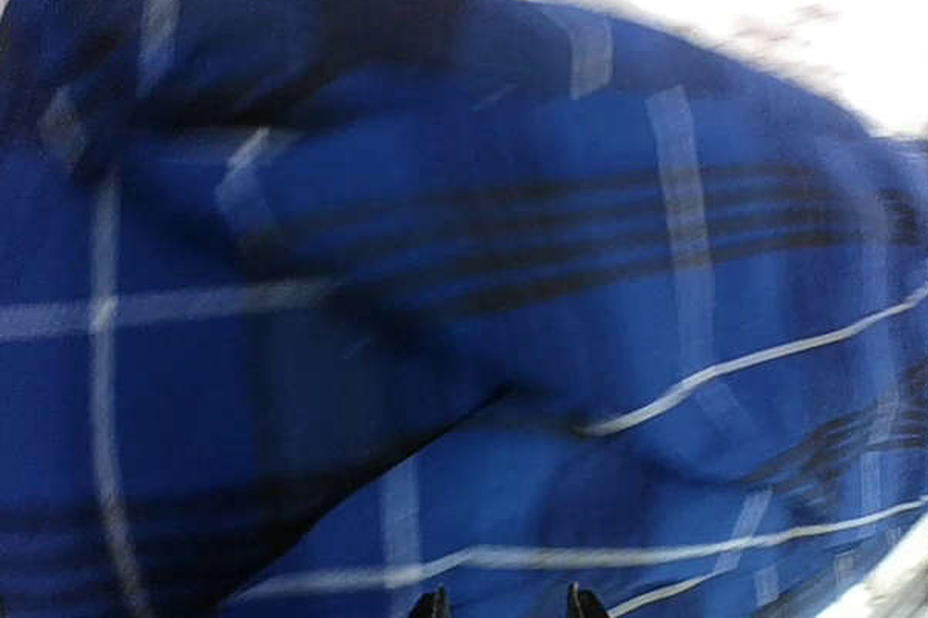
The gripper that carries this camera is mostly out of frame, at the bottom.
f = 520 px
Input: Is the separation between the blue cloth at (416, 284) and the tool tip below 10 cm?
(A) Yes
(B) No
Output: A
